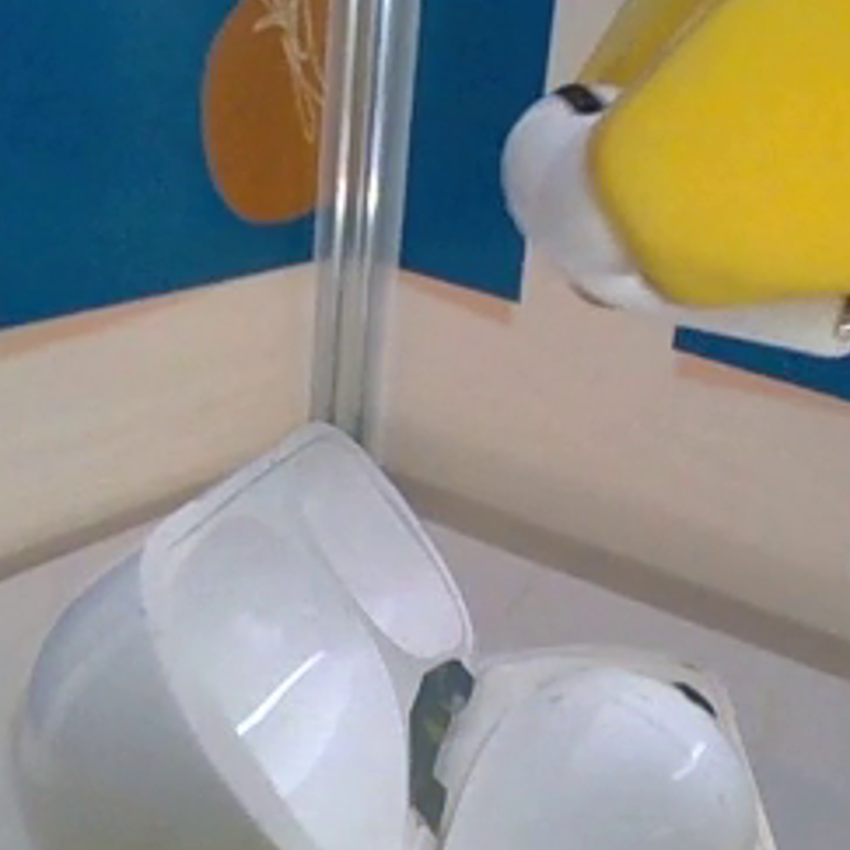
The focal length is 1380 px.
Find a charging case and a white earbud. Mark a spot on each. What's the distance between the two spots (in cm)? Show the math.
Charging case: pixel (246, 746), depth ≈ 5.8 cm
White earbud: pixel (603, 823), depth ≈ 6.5 cm
Offset across the image ≈ 1.6 cm
Depth offset = 6.5 − 5.8 = 0.7 cm
Straight-line distance = √(offset across the image² + depth offset²) = √(1.6² + 0.7²) = 1.7 cm
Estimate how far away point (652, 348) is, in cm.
83.5
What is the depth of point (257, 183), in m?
0.85
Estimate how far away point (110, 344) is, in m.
0.78
